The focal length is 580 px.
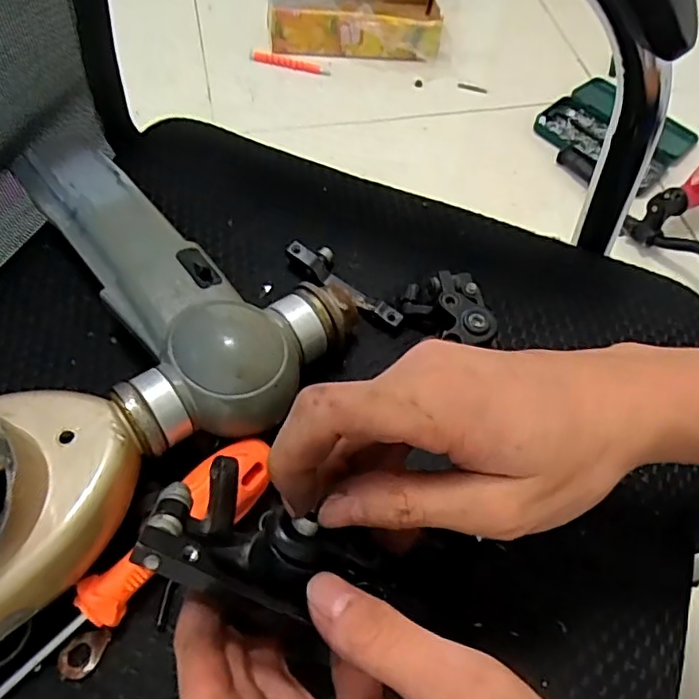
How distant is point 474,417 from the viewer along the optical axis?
17.9 cm

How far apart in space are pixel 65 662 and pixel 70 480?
8.1 centimetres

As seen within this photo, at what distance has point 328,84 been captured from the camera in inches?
45.64

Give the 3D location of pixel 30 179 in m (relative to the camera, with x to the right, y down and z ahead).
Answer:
(-0.209, -0.111, 0.383)

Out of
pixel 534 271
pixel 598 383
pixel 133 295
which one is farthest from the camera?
pixel 534 271

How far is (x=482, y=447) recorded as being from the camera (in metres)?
0.181

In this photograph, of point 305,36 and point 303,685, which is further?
point 305,36

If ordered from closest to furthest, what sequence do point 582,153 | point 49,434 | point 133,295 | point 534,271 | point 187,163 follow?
point 49,434, point 133,295, point 534,271, point 187,163, point 582,153

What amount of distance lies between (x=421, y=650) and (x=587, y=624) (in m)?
0.148

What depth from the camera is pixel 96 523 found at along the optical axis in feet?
0.834

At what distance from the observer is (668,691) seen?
0.268 metres

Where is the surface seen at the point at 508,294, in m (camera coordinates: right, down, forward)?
(0.100, -0.035, 0.366)

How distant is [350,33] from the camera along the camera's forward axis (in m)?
1.141

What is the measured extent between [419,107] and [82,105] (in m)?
0.835

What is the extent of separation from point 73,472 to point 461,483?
0.169 meters

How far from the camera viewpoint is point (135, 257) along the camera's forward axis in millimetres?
339

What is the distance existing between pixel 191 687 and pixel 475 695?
80 mm

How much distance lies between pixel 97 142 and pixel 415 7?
3.378ft

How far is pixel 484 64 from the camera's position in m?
1.164

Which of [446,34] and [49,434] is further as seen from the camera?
[446,34]

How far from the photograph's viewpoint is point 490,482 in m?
0.191

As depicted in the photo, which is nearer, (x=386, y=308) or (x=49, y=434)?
(x=49, y=434)

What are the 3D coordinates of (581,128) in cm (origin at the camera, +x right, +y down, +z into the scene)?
(44.5, -42.4, 110.3)
